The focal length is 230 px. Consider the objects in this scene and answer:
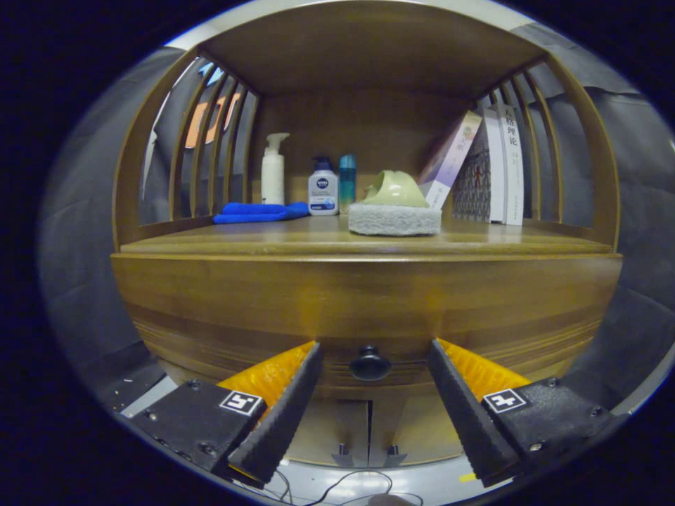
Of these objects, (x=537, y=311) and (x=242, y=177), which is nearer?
(x=537, y=311)

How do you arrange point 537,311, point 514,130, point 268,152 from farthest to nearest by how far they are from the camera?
point 268,152 → point 514,130 → point 537,311

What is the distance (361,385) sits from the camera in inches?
6.03

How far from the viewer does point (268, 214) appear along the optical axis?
340 millimetres

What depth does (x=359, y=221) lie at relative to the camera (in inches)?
6.31

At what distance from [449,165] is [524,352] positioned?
0.299 metres

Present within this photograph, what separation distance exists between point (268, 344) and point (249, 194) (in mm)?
421

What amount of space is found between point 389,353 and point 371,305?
0.048 metres

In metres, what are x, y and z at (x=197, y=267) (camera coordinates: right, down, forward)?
(-0.104, 0.011, 0.143)

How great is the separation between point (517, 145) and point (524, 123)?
0.055 metres

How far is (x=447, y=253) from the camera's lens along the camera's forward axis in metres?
0.126

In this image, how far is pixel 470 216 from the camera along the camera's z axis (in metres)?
0.348

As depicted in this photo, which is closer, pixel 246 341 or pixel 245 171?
pixel 246 341

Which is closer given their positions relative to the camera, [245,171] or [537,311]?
[537,311]

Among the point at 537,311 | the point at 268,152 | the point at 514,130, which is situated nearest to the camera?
the point at 537,311

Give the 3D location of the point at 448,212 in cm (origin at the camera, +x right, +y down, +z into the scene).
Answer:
(23.0, -10.0, 43.0)

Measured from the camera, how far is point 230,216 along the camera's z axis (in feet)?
1.112

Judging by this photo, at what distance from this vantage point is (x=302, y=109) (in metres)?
0.414

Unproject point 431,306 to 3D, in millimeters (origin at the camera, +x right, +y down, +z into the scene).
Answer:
(58, 39, 131)

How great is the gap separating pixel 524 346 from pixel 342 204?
0.404 meters

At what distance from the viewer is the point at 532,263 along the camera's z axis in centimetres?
11.4

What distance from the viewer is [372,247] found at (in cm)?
13.2

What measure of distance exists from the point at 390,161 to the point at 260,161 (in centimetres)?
29.1
